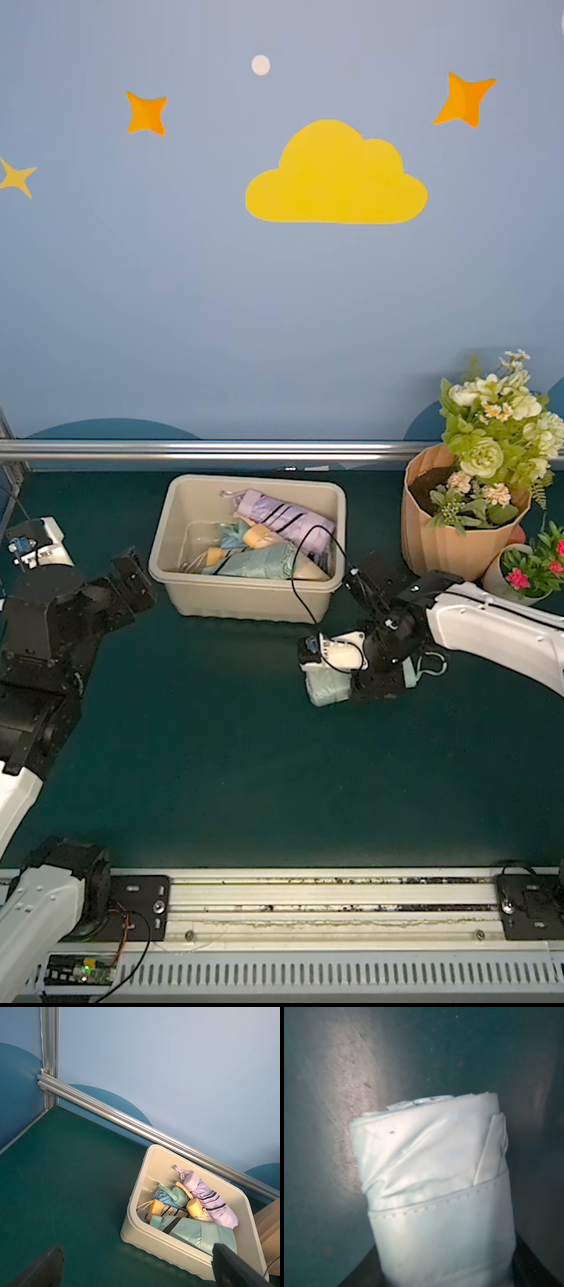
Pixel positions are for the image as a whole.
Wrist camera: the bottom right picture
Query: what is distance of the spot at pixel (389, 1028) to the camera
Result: approximately 110 mm
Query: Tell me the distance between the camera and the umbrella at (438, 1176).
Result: approximately 56 mm
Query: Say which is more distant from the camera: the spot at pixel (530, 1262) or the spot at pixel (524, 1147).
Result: the spot at pixel (524, 1147)
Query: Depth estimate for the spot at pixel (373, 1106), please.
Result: approximately 120 mm
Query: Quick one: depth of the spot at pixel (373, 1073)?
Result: approximately 116 mm
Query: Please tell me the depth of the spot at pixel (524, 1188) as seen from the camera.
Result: approximately 120 mm
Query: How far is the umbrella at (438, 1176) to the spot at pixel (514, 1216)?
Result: approximately 108 mm
